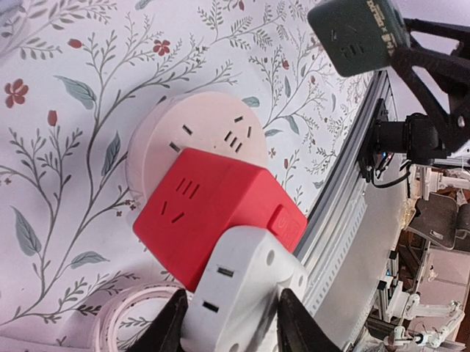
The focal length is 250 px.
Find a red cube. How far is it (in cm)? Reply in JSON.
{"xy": [211, 193], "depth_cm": 10.6}
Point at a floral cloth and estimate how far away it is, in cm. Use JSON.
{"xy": [89, 66], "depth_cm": 13.1}
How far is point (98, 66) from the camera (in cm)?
13.4
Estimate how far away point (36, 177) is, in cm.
11.6
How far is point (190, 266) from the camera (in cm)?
9.0
